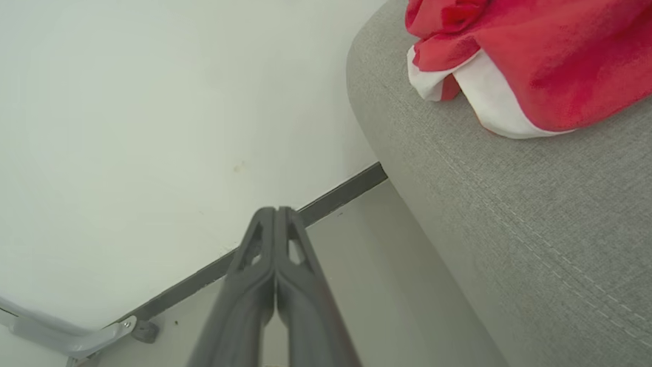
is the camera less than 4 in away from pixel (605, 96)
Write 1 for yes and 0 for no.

0

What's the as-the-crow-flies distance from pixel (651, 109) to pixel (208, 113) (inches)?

I get 21.7 in.

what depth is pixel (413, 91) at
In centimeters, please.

Its depth is about 33.9 cm.

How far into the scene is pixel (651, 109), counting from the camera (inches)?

It's 7.5 in away.

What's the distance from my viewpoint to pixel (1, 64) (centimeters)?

The depth is 48.3 cm.

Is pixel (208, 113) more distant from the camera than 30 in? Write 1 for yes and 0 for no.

0

